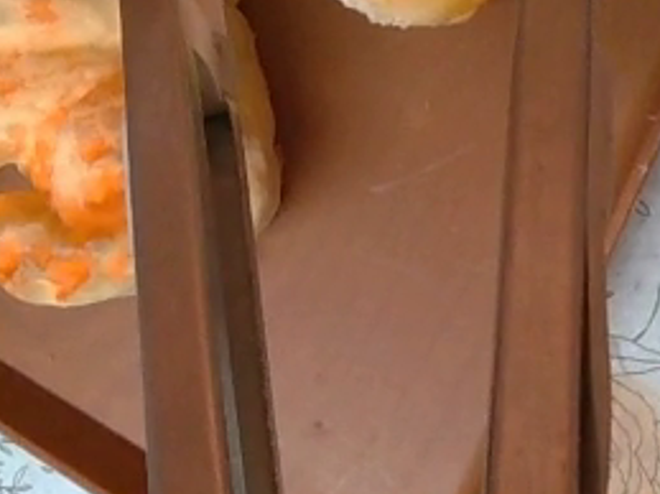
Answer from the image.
Query: Seen from the camera, which is farther off, point [498, 11] or point [230, 202]?
a: point [230, 202] b: point [498, 11]
Result: b
Query: How far away does the striped croissant at [59, 39] sit from the point where this was shot?
a: 104 mm b: 178 mm
Result: b
Query: Is it point [26, 82] or point [569, 332] that's farther from the camera?
a: point [26, 82] b: point [569, 332]
Result: a
Query: distance camera point [459, 487]
a: 116 mm b: 336 mm c: 197 mm d: 572 mm
Result: c
Query: Does point [44, 250] sit beyond the 70 mm mark from the camera?
a: No b: Yes
Result: b
